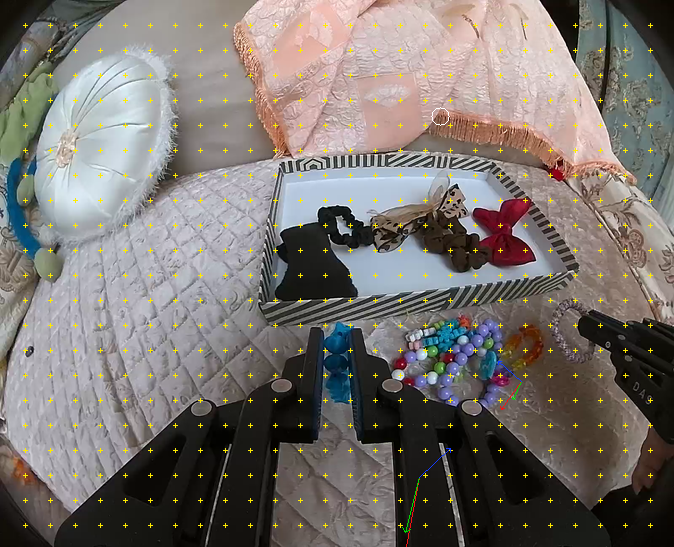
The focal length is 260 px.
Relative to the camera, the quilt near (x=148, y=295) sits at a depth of 24 centimetres.
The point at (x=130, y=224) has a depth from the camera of 33 centimetres.
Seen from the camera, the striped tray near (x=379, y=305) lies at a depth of 19 centimetres.
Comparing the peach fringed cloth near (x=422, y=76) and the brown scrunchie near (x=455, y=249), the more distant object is the peach fringed cloth.
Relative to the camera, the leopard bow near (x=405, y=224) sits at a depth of 24 centimetres.
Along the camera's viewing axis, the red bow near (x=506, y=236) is 24 centimetres out.
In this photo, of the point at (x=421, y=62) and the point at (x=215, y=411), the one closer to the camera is the point at (x=215, y=411).
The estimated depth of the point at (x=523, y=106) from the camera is 32 centimetres.
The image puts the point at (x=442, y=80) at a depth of 31 centimetres.
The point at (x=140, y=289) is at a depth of 24 centimetres.
